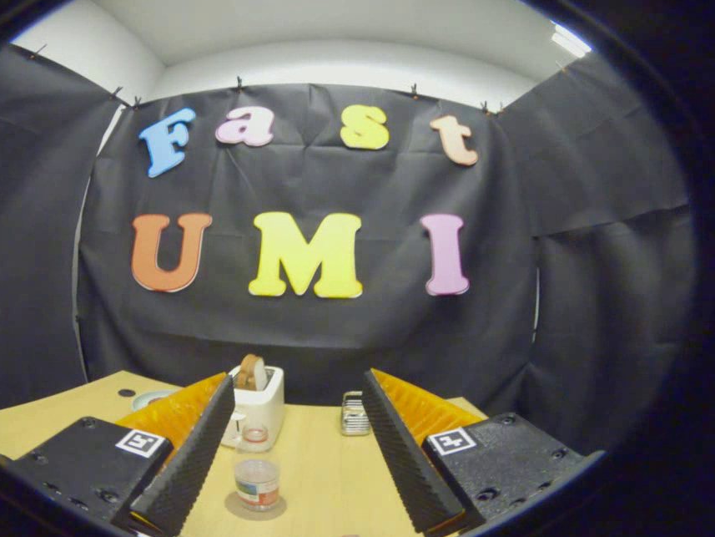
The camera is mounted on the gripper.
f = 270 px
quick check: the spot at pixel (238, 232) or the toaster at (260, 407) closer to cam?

the toaster at (260, 407)

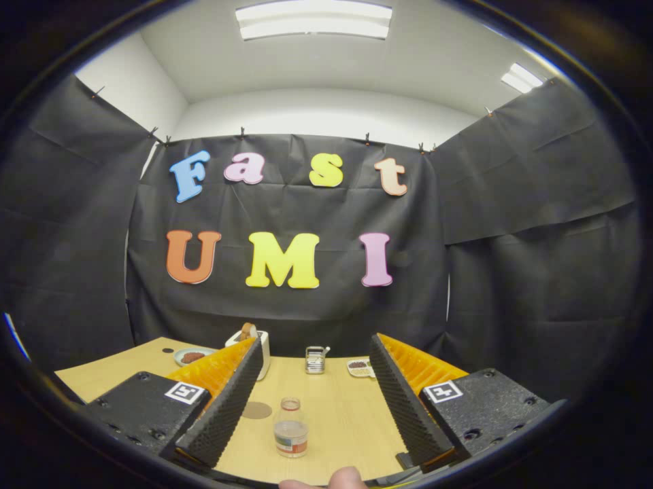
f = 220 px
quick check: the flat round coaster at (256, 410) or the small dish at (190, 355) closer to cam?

the flat round coaster

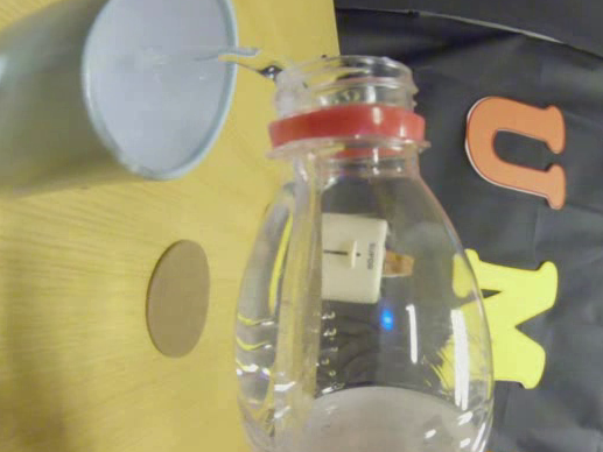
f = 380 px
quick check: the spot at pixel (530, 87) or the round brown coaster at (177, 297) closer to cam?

the round brown coaster at (177, 297)

